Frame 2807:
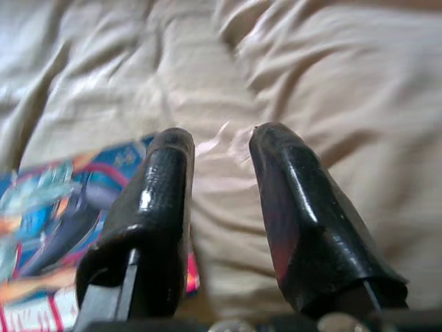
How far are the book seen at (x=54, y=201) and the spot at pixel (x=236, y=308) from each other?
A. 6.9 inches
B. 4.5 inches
A

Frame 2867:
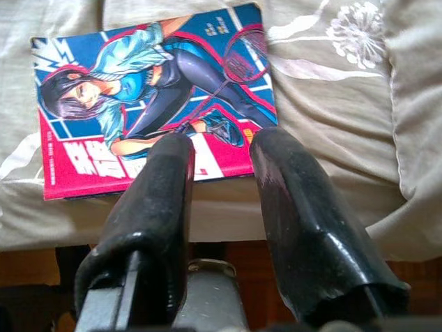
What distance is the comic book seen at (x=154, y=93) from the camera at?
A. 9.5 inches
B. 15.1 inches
A

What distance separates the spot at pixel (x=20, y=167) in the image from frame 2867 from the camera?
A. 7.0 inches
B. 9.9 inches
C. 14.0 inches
B

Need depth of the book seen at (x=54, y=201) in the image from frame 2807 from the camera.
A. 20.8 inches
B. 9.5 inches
B

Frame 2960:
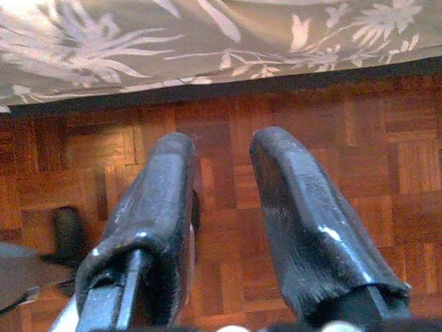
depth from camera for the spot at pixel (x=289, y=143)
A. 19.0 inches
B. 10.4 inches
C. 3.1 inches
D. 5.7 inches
C

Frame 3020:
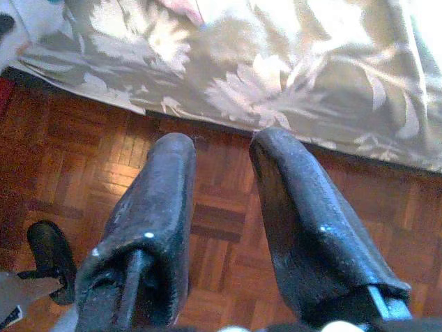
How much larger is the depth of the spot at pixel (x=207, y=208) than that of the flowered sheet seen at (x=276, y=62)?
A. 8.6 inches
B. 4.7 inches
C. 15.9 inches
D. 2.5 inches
C

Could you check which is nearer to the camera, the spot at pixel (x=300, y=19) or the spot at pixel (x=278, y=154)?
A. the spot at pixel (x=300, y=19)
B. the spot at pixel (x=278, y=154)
B

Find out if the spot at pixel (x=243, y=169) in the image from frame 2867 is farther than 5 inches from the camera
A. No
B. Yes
B

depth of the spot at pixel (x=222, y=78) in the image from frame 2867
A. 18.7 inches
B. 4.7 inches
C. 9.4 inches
C

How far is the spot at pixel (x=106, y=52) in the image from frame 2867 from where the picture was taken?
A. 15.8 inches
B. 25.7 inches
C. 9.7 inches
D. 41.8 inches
C

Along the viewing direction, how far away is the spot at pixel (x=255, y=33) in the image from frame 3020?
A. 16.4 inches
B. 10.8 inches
B

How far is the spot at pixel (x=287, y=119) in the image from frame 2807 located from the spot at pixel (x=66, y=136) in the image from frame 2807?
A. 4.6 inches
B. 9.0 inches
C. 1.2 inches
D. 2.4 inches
B

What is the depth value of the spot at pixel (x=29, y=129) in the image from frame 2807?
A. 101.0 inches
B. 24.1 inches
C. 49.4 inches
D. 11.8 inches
D

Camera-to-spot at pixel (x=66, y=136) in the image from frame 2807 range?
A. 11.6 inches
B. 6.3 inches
A

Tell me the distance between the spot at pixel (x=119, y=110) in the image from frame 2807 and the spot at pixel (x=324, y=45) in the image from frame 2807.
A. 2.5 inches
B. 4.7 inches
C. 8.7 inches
C

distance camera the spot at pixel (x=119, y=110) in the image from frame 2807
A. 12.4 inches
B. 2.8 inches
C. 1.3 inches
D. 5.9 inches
A

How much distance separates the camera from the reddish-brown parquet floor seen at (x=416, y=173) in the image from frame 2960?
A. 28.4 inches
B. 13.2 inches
A

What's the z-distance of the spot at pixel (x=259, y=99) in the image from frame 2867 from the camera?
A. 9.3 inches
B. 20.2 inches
A

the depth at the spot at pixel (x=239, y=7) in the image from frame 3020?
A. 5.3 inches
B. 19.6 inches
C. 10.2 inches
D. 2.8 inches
C

